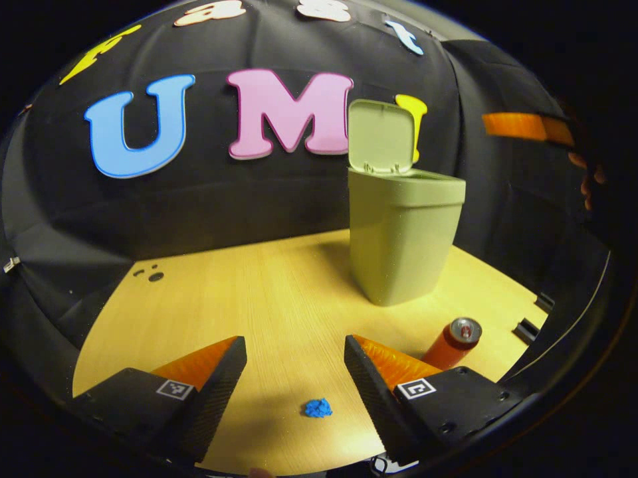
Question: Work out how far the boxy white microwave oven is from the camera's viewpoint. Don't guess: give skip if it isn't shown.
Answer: skip

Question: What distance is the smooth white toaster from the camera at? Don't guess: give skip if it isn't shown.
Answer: skip

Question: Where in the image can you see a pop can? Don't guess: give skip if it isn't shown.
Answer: (451, 341)

